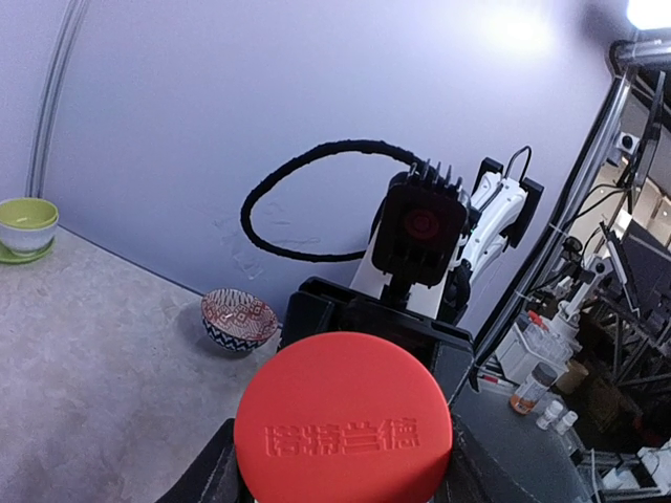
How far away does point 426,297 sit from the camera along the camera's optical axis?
0.20 m

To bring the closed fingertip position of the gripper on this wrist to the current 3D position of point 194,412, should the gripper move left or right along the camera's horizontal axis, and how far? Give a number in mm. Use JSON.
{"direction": "left", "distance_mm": 170}

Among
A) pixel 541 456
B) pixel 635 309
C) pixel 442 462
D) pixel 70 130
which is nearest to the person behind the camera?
pixel 442 462

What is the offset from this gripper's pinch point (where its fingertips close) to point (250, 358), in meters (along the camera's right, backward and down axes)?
(-0.129, -0.426, 0.107)

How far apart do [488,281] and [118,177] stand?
743 mm

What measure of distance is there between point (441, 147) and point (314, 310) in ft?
1.64

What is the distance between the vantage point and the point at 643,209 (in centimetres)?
333.5

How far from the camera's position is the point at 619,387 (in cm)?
258.0

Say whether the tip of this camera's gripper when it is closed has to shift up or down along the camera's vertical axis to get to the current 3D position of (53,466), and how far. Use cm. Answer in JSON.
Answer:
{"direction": "down", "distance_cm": 15.4}

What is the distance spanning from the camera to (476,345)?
0.72m

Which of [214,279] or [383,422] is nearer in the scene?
[383,422]

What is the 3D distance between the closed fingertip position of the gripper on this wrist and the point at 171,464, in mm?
325

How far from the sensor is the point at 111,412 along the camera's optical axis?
0.33 metres

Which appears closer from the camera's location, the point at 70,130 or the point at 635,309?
the point at 635,309

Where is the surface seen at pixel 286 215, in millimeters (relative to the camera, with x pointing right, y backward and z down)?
(-88, -643, -64)

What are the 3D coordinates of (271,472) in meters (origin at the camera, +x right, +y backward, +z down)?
(-0.014, -0.069, 0.047)

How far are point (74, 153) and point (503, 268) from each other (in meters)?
0.89

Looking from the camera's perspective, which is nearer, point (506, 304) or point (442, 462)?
point (442, 462)

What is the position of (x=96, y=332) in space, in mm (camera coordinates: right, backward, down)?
(-323, -419, 109)

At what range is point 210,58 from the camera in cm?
54.9

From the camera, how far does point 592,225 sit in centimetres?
61.3

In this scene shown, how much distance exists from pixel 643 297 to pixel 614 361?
2.452ft

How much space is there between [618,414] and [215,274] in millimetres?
3144

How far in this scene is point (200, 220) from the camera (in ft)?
2.13

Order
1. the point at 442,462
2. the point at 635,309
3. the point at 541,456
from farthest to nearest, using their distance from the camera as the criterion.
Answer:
the point at 541,456
the point at 635,309
the point at 442,462

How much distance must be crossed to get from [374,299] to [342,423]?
0.13 meters

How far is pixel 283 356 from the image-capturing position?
80mm
